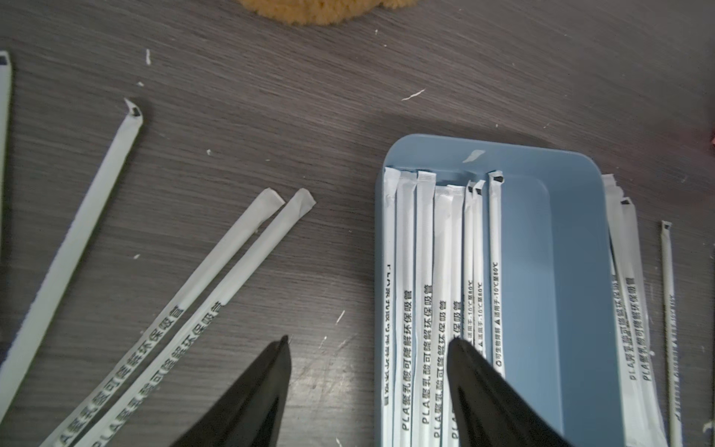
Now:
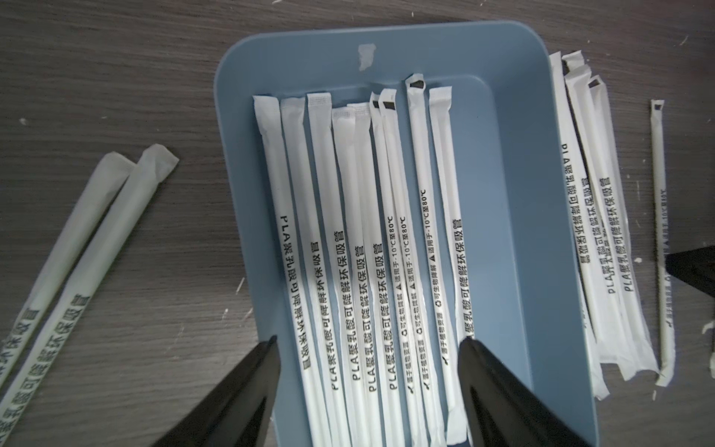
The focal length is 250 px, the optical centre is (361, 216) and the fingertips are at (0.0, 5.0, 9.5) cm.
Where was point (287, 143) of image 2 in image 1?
[398, 205]
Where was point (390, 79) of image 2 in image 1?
[478, 170]
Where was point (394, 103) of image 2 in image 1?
[481, 190]
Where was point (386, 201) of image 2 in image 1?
[468, 267]
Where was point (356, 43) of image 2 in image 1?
[474, 148]
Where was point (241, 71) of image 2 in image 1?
[397, 152]
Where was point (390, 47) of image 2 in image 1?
[493, 154]
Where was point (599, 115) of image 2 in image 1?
[628, 227]
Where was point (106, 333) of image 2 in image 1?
[225, 341]
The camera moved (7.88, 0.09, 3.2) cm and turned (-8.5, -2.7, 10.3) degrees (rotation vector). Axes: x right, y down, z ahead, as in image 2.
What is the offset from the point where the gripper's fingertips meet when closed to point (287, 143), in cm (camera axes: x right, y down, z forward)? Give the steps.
Match in image 1: (398, 205)
Lens distortion: small
With the camera's turn undone = (398, 205) rotated by (8.5, 2.7, -10.3) degrees = (405, 160)
Disparity in x = 405 - 287 = 118 px
Pixels from centre = 405 - 361 = 44 px
Depth = (focal length * move right - pixels from centre * move ahead) / disparity = (250 * 7.88 - 44 * 3.2) / 118 = (1970 - 140.8) / 118 = 1829.2 / 118 = 15.5 cm
Right of the camera ≈ -4.6 cm
Down from the camera ≈ -4.3 cm
From the fingertips = (right, down, depth) - fingertips = (-4.6, -4.3, 15.5) - (0.0, 5.0, 9.5) = (-4.6, -9.3, 6.0) cm
Between the fingers? no
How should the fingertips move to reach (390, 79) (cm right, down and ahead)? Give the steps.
Match in image 1: (478, 170)
Lens distortion: small
With the camera's turn undone = (478, 170) rotated by (8.5, 2.7, -10.3) degrees = (484, 106)
Disparity in x = 484 - 390 = 94 px
Pixels from centre = 484 - 361 = 123 px
Depth = (focal length * move right - pixels from centre * move ahead) / disparity = (250 * 7.88 - 123 * 3.2) / 94 = (1970 - 393.6) / 94 = 1576.4 / 94 = 16.8 cm
Right of the camera ≈ 2.0 cm
Down from the camera ≈ -8.6 cm
From the fingertips = (right, down, depth) - fingertips = (2.0, -8.6, 16.8) - (0.0, 5.0, 9.5) = (2.0, -13.6, 7.3) cm
Between the fingers? no
